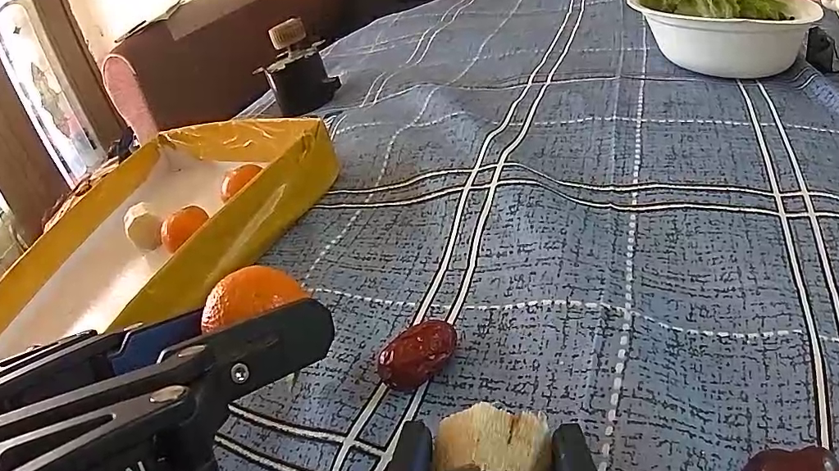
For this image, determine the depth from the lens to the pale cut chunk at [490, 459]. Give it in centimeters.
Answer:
10.7 cm
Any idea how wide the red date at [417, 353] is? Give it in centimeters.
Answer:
1.9 cm
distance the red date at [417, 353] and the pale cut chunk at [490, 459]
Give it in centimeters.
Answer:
7.4 cm
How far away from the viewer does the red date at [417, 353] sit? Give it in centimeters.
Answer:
17.4 cm
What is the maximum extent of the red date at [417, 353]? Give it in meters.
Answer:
0.032 m
